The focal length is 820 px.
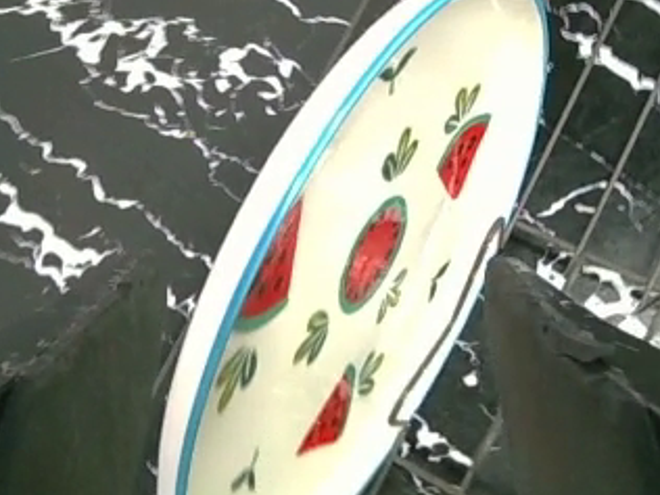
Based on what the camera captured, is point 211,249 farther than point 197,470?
Yes

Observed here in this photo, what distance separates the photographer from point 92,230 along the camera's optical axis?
41.0 cm

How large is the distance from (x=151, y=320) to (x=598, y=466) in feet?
0.263

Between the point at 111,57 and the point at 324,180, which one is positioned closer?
the point at 324,180

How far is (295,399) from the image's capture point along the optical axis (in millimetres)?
258

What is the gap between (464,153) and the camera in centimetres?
28.4

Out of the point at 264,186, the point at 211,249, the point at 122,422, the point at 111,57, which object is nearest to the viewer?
the point at 122,422

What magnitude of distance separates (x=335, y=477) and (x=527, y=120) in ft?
0.485

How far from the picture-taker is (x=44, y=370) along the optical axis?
92 millimetres

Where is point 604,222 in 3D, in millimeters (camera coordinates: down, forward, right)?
(-11, 357, 121)

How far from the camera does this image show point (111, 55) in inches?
16.95

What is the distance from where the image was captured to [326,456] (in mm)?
292

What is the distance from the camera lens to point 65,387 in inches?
3.86

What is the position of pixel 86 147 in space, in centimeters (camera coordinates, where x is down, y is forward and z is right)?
(-5.2, 42.1, -12.7)

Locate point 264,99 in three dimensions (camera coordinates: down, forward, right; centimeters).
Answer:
(-7.5, 40.5, -3.3)

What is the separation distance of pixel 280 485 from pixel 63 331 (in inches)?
7.04

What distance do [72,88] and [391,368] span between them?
0.239 m

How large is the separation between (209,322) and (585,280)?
229mm

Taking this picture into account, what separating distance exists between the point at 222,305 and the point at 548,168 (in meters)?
0.237

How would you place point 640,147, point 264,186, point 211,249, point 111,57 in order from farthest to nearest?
point 111,57 > point 211,249 > point 640,147 > point 264,186

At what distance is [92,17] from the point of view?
439mm

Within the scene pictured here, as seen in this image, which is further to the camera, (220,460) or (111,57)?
(111,57)

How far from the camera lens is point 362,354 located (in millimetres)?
288
